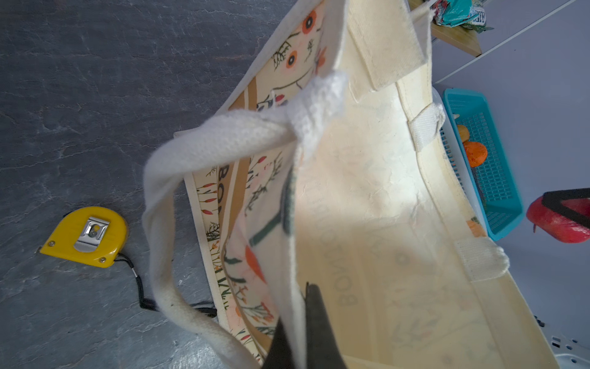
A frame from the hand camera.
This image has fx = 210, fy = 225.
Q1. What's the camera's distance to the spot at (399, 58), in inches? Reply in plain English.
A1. About 6 inches.

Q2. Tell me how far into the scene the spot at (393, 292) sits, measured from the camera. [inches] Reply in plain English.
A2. That's 9 inches.

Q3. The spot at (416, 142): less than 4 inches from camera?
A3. No

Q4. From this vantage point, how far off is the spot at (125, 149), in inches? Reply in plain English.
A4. About 10 inches from the camera.

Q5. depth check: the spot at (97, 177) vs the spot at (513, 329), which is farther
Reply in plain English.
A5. I'd go with the spot at (97, 177).

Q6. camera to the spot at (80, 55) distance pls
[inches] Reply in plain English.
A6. Close to 10 inches.

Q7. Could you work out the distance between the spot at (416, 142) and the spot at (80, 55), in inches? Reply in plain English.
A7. Somewhere around 17 inches.

